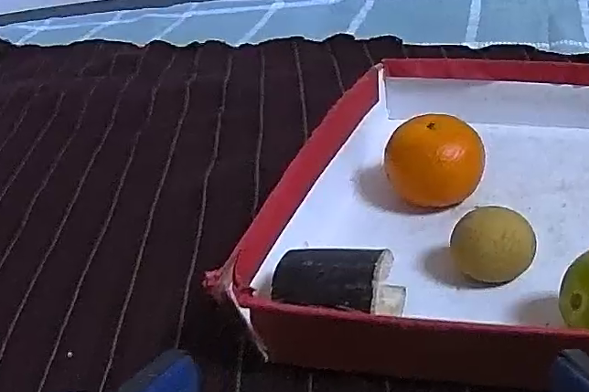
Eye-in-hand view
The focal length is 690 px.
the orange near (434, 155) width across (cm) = 4
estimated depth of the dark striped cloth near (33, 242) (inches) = 12
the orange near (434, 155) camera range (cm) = 28
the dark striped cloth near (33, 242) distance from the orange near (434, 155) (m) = 0.19
